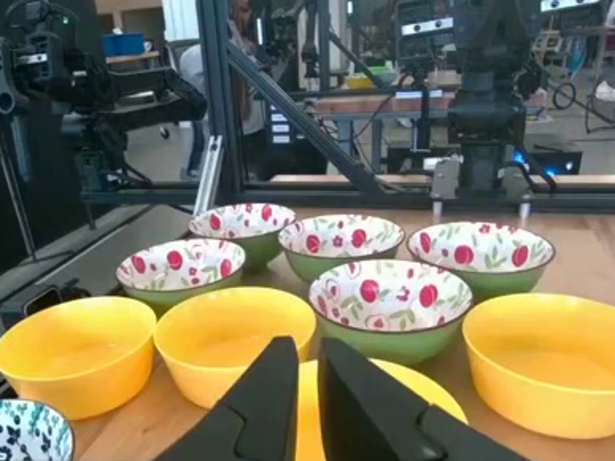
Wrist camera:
Prompt: What is the projected distance from the fingertips to the patterned bowl at [393, 304] along the approach direction? [cm]
Response: 30.2 centimeters

Prompt: What is the projected distance from the fingertips to the yellow bowl at [572, 363] along the approach direction? [cm]
Response: 22.8 centimeters

Prompt: What is the projected distance from the fingertips to the green-patterned mini bowl at [499, 255] along the approach direction? [cm]
Response: 36.8 centimeters

Prompt: What's the sideways correction so the jaws line up with the green-patterned mini bowl at [499, 255]? [cm]
Response: Right: 22.3 centimeters

Prompt: Determine the left-right offset of the patterned bowl at [393, 304] from the fingertips. [cm]
Response: Right: 10.7 centimeters

Prompt: Find the left/right offset of the yellow bowl at [572, 363] relative to the tips of the gripper. [cm]
Response: Right: 22.0 centimeters

